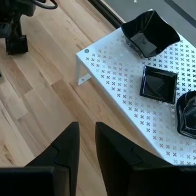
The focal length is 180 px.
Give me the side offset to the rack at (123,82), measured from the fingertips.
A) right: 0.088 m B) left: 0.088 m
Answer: A
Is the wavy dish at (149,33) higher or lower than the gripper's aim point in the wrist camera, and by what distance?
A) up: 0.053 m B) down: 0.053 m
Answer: A
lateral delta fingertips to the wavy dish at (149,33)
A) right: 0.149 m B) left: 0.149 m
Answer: A
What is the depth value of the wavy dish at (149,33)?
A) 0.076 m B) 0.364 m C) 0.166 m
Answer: B
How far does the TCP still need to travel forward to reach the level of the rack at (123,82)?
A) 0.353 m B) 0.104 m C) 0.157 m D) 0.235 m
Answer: D
